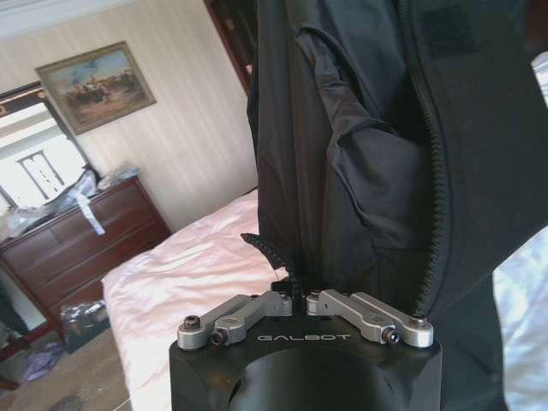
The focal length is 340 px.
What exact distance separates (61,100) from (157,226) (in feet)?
4.607

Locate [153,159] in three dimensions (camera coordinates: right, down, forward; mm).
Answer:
(-1238, -515, 3422)

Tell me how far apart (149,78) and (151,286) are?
2798mm

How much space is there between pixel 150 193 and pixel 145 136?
567 mm

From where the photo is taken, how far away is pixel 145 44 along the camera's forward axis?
330.2 centimetres

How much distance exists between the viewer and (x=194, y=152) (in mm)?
3635

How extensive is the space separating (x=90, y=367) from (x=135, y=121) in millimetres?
2228

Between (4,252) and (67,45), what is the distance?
184.5 centimetres

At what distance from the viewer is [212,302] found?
2.968 feet

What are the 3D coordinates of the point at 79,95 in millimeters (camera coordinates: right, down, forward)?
(-1781, -1043, 3035)

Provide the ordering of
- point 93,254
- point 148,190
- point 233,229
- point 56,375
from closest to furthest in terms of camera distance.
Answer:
1. point 233,229
2. point 56,375
3. point 93,254
4. point 148,190

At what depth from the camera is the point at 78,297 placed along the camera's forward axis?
273.5 centimetres

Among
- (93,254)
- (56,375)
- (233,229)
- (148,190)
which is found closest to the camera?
(233,229)

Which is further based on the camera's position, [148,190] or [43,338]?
[148,190]

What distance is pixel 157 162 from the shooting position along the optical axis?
3.449 meters

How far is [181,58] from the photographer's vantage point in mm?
3487

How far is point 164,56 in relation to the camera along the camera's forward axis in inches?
133.92

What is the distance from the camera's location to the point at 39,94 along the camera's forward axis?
285.8cm

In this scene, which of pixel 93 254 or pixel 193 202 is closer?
pixel 93 254

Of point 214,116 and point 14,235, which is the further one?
point 214,116

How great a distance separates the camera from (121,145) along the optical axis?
128.20 inches

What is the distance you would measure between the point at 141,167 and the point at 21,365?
1.901 meters

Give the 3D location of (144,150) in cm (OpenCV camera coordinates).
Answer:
(-131.5, -60.3, 337.2)
